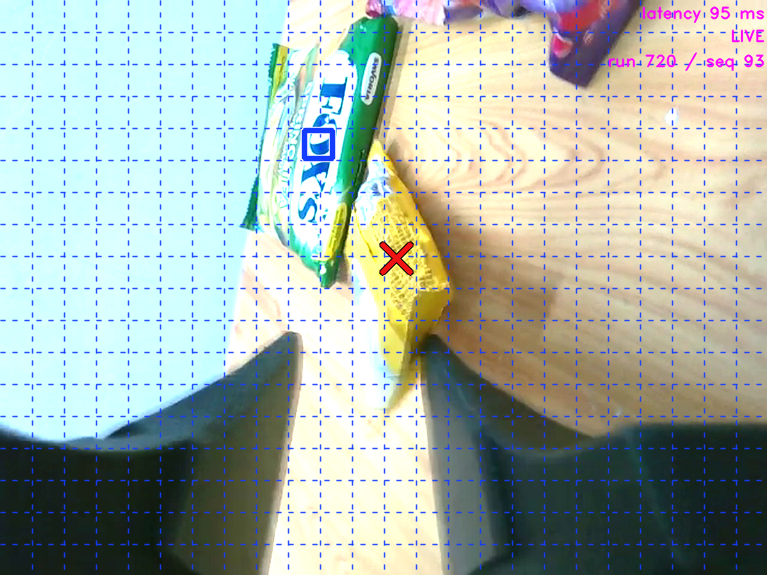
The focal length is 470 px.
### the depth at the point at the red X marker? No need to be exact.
16 centimeters

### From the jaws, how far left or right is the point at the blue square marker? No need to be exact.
3 centimeters to the left

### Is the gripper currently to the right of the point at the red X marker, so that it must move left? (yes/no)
No

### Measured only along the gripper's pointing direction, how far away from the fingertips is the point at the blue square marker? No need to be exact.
13 centimeters

